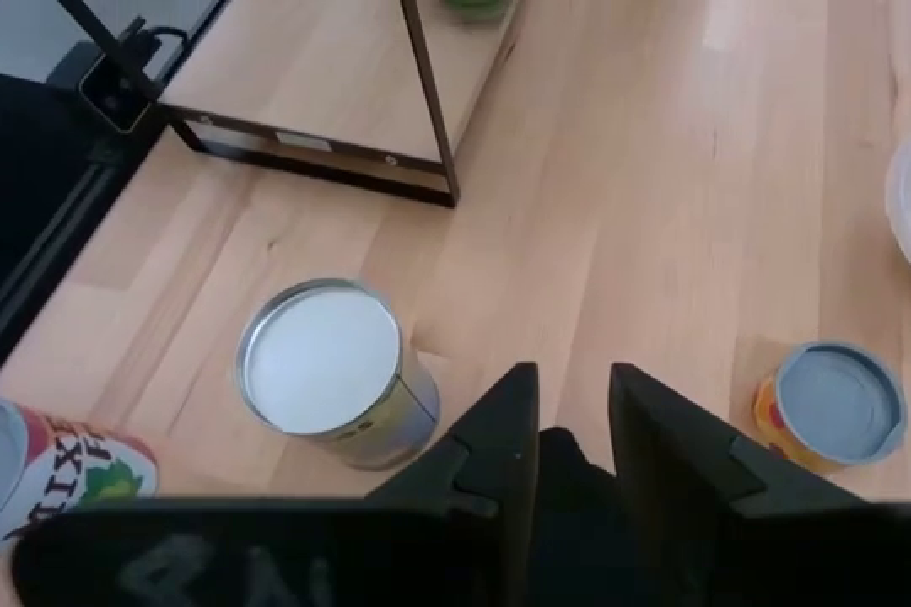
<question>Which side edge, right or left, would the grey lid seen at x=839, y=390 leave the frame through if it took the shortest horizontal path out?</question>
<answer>right</answer>
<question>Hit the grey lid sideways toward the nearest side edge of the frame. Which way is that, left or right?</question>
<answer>right</answer>
